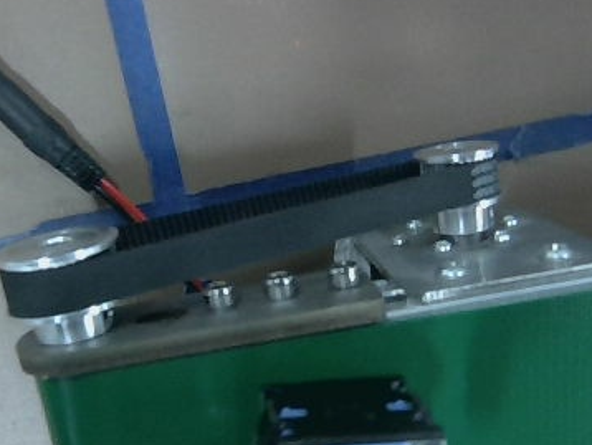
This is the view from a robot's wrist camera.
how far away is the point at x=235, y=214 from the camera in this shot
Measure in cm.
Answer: Roughly 17.6 centimeters.
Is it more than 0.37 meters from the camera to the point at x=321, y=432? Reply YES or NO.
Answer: NO.
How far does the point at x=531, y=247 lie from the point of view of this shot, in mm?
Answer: Roughly 191 millimeters.
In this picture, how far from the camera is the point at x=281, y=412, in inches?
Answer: Roughly 6.2 inches.
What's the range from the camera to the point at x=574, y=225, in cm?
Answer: Roughly 24.9 centimeters.
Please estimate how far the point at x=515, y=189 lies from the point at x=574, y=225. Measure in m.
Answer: Roughly 0.024 meters.
